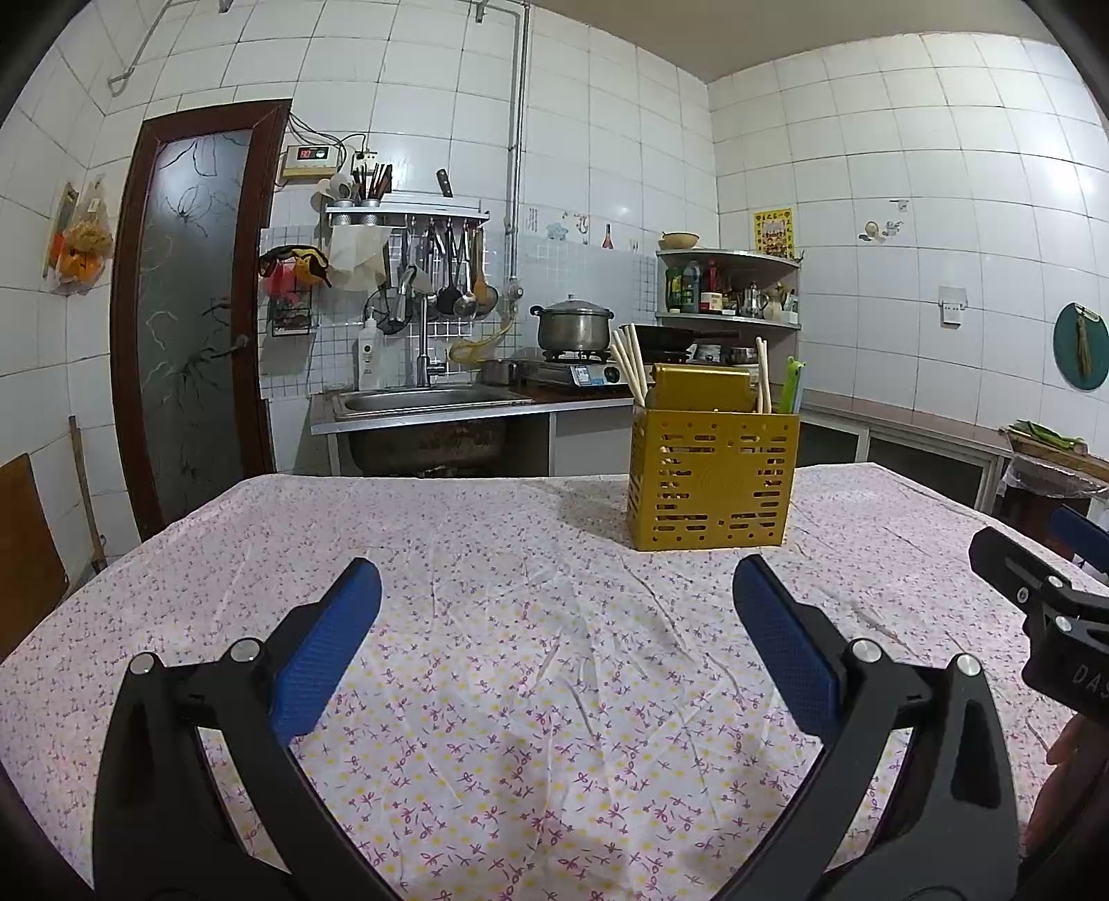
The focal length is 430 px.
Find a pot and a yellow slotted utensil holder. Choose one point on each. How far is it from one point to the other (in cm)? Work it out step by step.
Pot: at (571, 326), depth ≈ 135.9 cm
Yellow slotted utensil holder: at (713, 477), depth ≈ 36.3 cm
Offset across the image ≈ 41.4 cm
Depth offset = 135.9 - 36.3 = 99.6 cm
Distance = √(offset across the image² + depth offset²) = √(41.4² + 99.6²) = 107.9 cm
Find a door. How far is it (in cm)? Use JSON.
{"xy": [195, 311], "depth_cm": 102.2}
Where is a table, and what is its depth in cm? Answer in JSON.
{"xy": [485, 692], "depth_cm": 20.7}
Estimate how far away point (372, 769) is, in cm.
14.3
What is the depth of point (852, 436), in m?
1.22
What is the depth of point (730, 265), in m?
1.89
